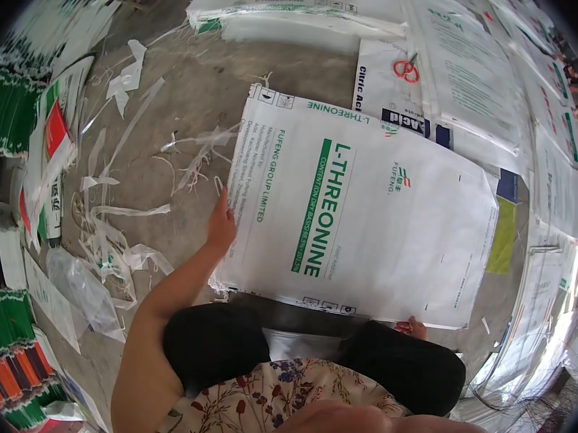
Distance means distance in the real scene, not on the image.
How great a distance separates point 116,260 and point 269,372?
738 millimetres

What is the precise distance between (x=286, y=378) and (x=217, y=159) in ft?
1.877

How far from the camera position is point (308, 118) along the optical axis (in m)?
0.560

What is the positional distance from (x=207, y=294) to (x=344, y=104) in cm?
70.1

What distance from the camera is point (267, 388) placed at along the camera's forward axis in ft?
0.659

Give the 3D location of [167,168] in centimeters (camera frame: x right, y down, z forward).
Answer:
(-38.3, -15.7, 62.2)

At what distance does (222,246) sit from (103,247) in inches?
21.39

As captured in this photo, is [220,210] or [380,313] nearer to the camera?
[220,210]

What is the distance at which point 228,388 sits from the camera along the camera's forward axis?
192 millimetres

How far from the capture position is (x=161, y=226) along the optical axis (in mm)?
631

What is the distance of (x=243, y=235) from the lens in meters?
0.583

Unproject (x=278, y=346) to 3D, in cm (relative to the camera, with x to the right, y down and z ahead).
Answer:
(-3.3, 40.5, 61.1)

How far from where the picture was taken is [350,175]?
0.571 metres

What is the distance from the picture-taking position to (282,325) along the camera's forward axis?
604 millimetres

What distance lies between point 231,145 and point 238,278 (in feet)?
1.250

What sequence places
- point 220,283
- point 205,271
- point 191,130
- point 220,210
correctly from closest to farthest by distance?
1. point 205,271
2. point 220,210
3. point 220,283
4. point 191,130

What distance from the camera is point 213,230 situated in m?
0.488

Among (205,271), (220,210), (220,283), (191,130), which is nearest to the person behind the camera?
(205,271)

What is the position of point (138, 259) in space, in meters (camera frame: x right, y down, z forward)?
(-0.519, 0.143, 0.627)

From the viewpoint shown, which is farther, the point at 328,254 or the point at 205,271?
the point at 328,254

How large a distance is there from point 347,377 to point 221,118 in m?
0.719

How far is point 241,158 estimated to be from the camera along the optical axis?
0.556 metres

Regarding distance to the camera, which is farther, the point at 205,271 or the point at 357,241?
the point at 357,241
